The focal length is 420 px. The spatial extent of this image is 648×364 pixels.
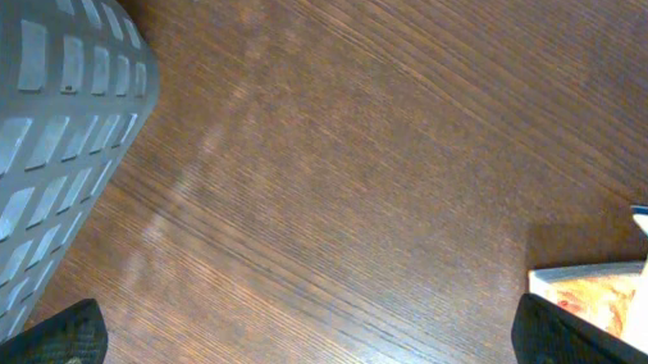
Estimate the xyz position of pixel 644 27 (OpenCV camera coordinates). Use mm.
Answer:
(193, -93, 251)

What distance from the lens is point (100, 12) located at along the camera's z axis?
0.18 meters

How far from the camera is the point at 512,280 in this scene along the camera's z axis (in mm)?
278

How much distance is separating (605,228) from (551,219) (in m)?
0.03

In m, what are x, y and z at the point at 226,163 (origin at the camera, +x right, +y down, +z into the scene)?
(-0.066, -0.013, 0.278)

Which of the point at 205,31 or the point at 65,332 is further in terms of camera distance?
the point at 205,31

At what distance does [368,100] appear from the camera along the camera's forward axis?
26.7cm

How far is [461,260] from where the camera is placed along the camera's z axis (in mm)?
278

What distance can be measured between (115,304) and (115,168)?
10.0cm

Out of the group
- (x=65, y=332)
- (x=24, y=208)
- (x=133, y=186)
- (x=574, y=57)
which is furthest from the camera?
(x=133, y=186)

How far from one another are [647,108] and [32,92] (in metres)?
0.32

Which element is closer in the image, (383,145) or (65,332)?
(65,332)

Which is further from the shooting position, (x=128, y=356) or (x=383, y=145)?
(x=128, y=356)

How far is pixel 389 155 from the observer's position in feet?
0.89

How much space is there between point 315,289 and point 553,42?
21.9cm

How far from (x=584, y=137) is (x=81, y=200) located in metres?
0.30

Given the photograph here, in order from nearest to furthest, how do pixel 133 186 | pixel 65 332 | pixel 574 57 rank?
pixel 65 332
pixel 574 57
pixel 133 186

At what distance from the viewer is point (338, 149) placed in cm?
27.2

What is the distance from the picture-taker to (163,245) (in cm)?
28.9

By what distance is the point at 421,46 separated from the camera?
260 mm

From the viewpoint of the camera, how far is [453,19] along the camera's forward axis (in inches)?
10.11

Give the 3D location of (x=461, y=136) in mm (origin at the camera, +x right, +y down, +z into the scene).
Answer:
(87, -29, 267)
